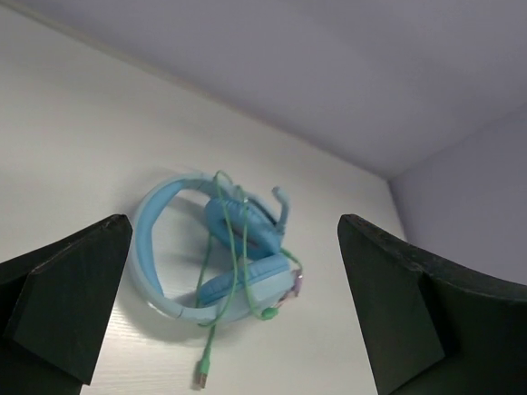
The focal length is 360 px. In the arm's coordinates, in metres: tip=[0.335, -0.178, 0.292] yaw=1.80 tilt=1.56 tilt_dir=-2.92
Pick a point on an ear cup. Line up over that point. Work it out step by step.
Ear cup: pixel (217, 288)
Going straight down, the gripper lands at: (63, 353)
Error right in the picture ≈ 0.126 m
Error up in the picture ≈ 0.072 m
Picture right, in the arm's axes = (cos(yaw), sin(yaw)) = (cos(1.80), sin(1.80)) = (-0.227, 0.974)
Picture up, in the arm's axes = (-sin(yaw), cos(yaw)) = (-0.974, -0.227)
Move = error right × picture right + error up × picture up = 0.126 × (-0.227, 0.974) + 0.072 × (-0.974, -0.227) = (-0.099, 0.106) m
Target = tip + move = (0.335, -0.178) + (-0.099, 0.106) = (0.236, -0.072) m
Distance to move = √((-0.099)² + 0.106²) = 0.145 m
Lined up before the move (within 0.02 m)? 0.145 ≥ 0.02, so no
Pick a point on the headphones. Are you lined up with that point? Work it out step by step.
Headphones: pixel (258, 283)
Going straight down, the gripper lands at: (63, 353)
Error right in the picture ≈ 0.163 m
Error up in the picture ≈ 0.077 m
Picture right, in the arm's axes = (cos(yaw), sin(yaw)) = (cos(1.80), sin(1.80)) = (-0.227, 0.974)
Picture up, in the arm's axes = (-sin(yaw), cos(yaw)) = (-0.974, -0.227)
Move = error right × picture right + error up × picture up = 0.163 × (-0.227, 0.974) + 0.077 × (-0.974, -0.227) = (-0.112, 0.141) m
Target = tip + move = (0.335, -0.178) + (-0.112, 0.141) = (0.223, -0.037) m
Distance to move = √((-0.112)² + 0.141²) = 0.180 m
Lined up (within 0.02 m)? 0.180 ≥ 0.02, so no
